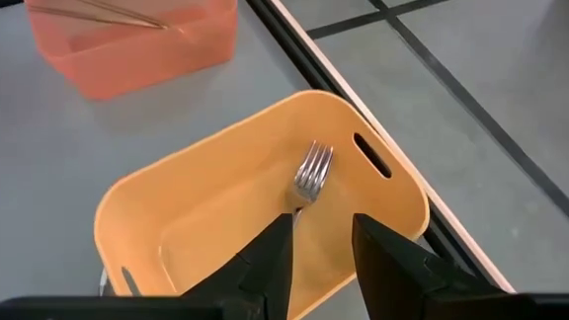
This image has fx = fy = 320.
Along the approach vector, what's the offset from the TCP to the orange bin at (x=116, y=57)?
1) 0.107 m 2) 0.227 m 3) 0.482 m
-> 2
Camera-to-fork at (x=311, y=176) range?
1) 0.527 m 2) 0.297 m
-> 2
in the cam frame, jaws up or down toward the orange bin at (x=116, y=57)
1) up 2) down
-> 1
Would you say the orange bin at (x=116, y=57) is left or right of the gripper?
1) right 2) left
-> 2
